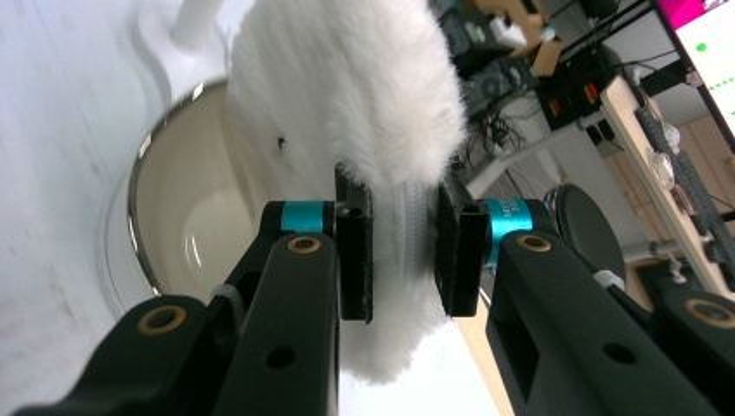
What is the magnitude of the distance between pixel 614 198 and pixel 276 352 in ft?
6.239

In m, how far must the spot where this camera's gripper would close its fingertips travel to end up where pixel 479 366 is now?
0.276

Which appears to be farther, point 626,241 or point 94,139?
point 626,241

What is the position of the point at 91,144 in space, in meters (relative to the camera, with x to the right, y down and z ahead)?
(-0.151, -0.034, 0.205)

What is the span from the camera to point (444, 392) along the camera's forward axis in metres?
0.299

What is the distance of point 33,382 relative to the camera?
0.526ft

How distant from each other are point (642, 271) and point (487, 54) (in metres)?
1.081

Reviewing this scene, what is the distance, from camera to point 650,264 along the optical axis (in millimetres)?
1513

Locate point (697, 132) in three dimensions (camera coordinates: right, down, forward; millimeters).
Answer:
(2064, -468, 2335)

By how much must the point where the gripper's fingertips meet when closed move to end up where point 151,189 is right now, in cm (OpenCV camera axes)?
(-10.4, -1.4, 5.3)

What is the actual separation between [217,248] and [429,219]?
0.525ft

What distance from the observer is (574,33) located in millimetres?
2544

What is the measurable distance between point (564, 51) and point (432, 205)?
9.571 feet

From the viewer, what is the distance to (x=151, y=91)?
0.236 m

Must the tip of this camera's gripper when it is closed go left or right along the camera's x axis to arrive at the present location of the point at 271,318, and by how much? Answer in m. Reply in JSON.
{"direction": "left", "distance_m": 0.023}

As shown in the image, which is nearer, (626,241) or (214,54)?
(214,54)

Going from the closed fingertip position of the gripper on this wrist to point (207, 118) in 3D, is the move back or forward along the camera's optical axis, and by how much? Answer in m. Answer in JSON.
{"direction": "forward", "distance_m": 0.063}

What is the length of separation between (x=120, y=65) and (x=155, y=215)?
0.120 meters

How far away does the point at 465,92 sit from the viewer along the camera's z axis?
5.110 ft

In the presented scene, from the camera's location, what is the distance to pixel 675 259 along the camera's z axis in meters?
1.463

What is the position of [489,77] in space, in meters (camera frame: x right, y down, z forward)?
(0.493, -0.525, 1.511)

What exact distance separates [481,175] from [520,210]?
161.0 centimetres

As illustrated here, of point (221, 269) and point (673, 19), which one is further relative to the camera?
point (673, 19)

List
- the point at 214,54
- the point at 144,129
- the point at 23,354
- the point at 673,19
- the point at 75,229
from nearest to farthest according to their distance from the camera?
1. the point at 23,354
2. the point at 75,229
3. the point at 144,129
4. the point at 214,54
5. the point at 673,19

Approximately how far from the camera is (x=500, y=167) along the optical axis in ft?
5.608

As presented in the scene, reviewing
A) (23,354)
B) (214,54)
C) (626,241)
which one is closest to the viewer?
(23,354)

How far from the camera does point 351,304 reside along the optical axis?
9.3 cm
